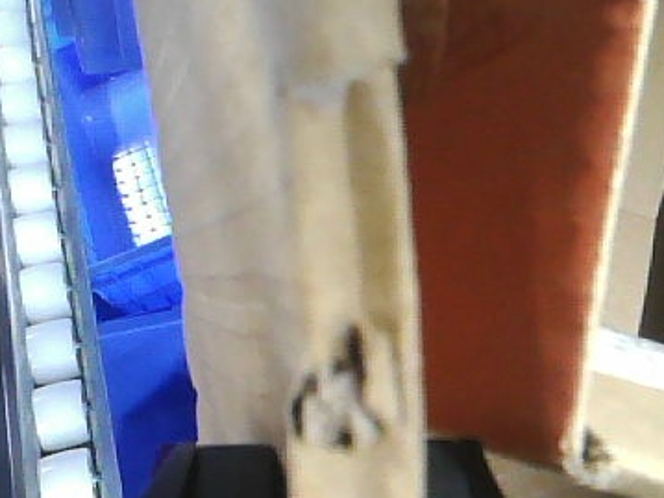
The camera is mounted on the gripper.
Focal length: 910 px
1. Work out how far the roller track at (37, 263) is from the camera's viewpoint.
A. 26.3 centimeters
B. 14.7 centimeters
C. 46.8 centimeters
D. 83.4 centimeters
C. 46.8 centimeters
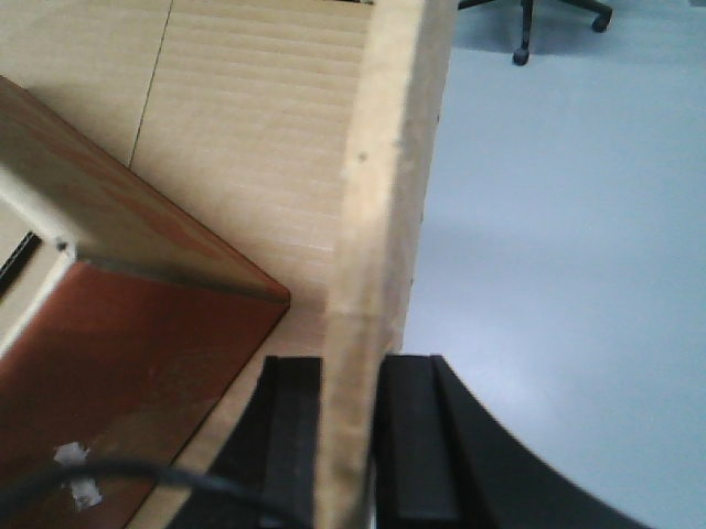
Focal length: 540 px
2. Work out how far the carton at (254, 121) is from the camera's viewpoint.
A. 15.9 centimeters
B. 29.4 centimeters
B. 29.4 centimeters
